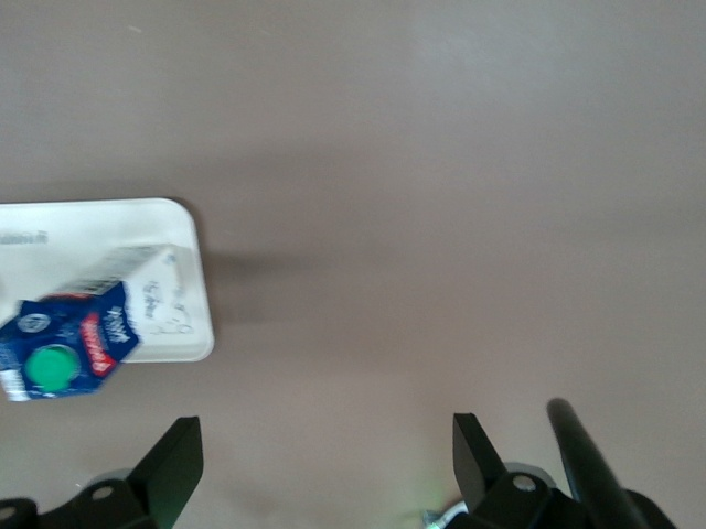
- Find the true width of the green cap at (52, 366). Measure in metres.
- ~0.037m.
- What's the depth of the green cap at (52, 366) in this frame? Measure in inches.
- ~13.5in.
